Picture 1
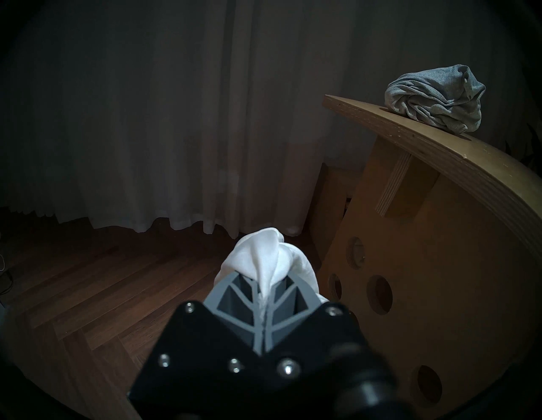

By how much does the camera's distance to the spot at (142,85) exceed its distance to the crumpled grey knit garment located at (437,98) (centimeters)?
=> 48.4
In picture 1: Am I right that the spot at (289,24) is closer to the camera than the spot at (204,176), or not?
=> Yes
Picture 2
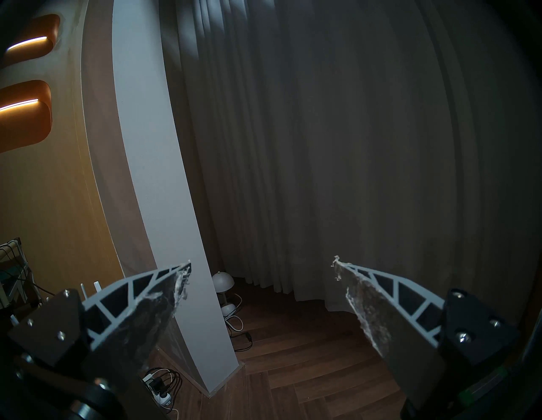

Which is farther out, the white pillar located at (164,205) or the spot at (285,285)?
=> spot at (285,285)
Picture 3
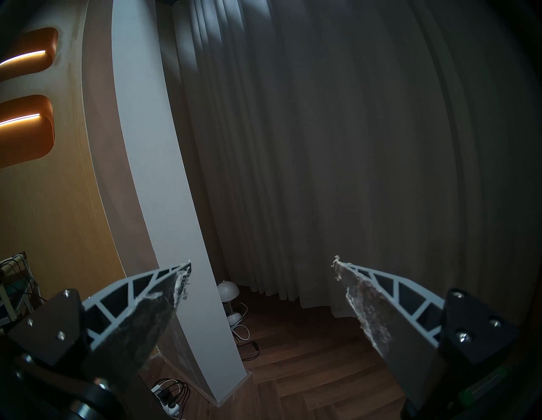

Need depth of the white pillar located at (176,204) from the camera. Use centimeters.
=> 75.9
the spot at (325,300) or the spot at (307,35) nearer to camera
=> spot at (307,35)
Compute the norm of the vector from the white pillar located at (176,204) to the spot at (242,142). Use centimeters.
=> 85.9
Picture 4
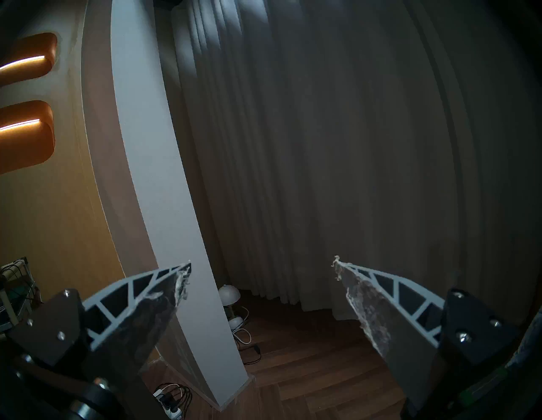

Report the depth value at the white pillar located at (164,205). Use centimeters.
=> 72.6
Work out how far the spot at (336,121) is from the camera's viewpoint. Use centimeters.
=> 102.1
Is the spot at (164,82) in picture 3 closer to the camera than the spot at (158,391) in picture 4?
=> Yes
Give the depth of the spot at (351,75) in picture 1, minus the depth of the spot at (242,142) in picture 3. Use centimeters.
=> -66.4
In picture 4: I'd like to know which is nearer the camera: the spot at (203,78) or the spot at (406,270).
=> spot at (406,270)
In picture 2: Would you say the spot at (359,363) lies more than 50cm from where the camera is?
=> Yes
